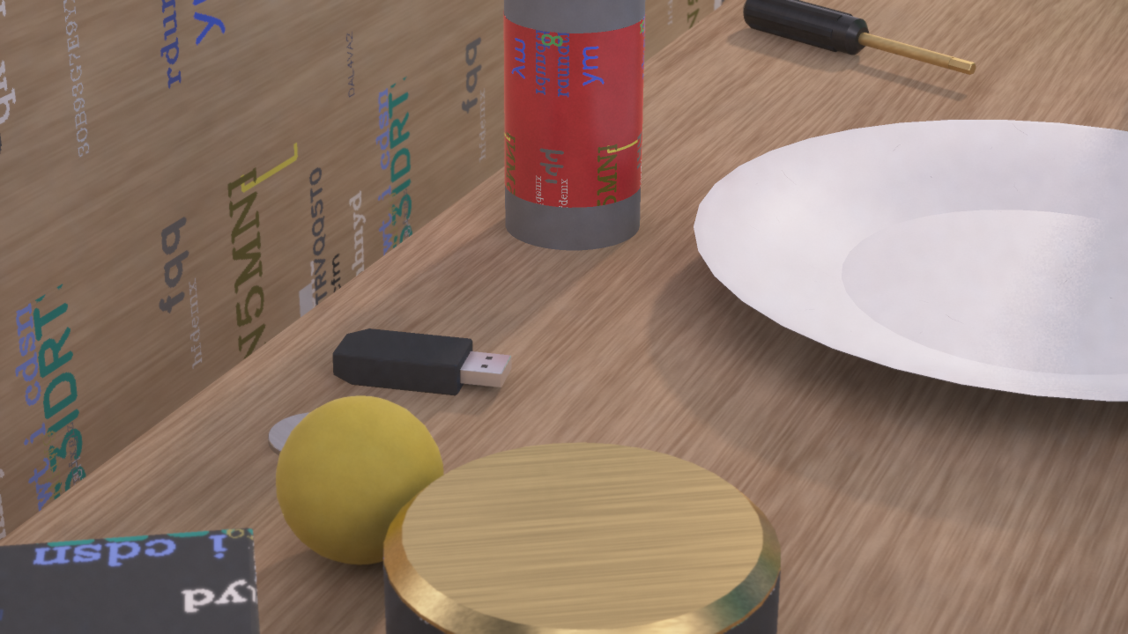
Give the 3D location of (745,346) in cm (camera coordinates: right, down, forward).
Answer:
(5.3, 0.9, 59.8)

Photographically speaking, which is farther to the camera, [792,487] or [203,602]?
[792,487]

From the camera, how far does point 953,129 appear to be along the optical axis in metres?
0.714

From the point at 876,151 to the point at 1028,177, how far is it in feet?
0.171

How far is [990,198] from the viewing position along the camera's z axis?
68.9 centimetres

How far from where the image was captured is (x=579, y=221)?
2.156ft

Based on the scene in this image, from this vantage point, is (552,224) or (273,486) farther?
(552,224)

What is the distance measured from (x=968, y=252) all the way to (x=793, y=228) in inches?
2.23

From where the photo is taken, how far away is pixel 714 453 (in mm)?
539

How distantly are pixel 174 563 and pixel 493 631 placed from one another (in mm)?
68

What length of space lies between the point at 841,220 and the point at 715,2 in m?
0.931

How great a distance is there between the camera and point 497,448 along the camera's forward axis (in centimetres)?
54.0

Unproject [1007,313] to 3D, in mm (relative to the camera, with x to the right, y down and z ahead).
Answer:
(133, -1, 610)

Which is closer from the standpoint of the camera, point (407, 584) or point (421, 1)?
point (407, 584)

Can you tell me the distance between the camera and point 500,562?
0.423 meters

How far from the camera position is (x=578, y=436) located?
0.547 metres

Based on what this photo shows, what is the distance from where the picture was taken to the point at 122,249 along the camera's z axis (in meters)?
0.904
